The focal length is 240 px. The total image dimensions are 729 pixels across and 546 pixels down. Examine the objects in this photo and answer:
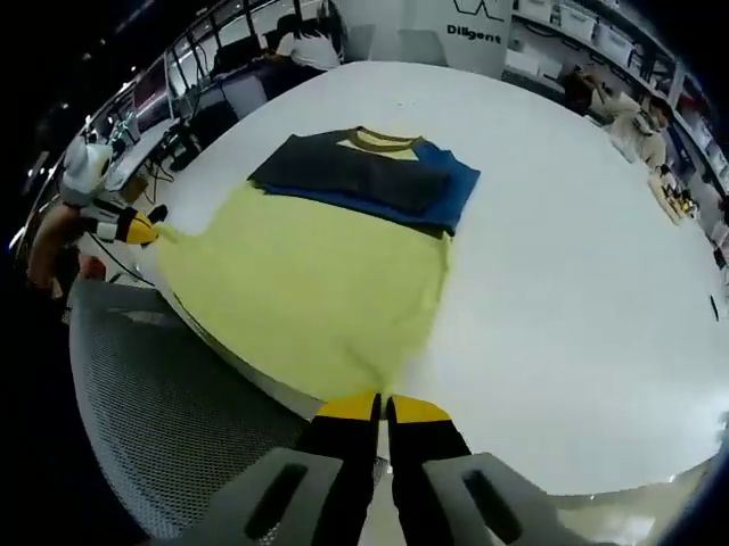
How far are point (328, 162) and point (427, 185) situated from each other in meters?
0.16

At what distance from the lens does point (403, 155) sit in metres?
0.33

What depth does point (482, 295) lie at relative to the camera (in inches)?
9.16

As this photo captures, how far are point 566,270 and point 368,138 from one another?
37.2cm

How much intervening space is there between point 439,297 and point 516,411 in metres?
0.14

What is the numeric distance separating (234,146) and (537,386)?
2.345ft

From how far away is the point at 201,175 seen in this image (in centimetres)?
39.4

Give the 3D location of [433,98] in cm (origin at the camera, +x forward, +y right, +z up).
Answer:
(46.5, 14.1, 47.8)

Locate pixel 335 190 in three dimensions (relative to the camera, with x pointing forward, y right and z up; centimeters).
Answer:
(30.7, -5.8, 13.0)

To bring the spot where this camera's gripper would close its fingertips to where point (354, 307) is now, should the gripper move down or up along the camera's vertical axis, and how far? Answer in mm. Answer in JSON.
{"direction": "up", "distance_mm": 33}

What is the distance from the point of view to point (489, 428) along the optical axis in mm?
174

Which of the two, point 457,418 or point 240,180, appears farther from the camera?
point 240,180

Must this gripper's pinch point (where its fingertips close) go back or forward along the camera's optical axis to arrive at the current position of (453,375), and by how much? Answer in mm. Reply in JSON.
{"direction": "forward", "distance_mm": 73}

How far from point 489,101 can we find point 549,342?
64.5 cm

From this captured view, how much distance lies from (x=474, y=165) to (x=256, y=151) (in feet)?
1.38

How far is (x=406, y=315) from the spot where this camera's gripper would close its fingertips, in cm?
10.5

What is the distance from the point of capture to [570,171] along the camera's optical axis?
1.085 feet

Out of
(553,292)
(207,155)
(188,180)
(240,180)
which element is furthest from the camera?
(207,155)

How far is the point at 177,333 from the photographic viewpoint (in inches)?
9.24

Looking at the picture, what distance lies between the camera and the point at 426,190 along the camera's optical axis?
293mm

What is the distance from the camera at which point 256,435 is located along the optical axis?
0.18m

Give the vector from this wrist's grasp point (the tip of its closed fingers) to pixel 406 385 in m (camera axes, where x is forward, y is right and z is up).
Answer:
(0.072, 0.014, -0.034)

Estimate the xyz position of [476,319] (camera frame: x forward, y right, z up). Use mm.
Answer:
(222, 97, -34)

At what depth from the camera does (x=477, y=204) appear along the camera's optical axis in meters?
0.29

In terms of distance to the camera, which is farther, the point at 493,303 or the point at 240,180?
the point at 240,180

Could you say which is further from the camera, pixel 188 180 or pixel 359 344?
pixel 188 180

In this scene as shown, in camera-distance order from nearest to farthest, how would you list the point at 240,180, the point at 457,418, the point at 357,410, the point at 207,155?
the point at 357,410 < the point at 457,418 < the point at 240,180 < the point at 207,155
